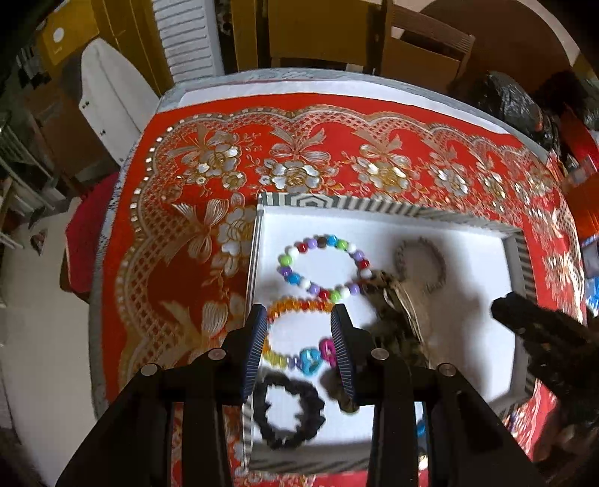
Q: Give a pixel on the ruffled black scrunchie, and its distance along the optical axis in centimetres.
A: (288,416), 15.6 cm
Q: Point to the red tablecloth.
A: (179,284)
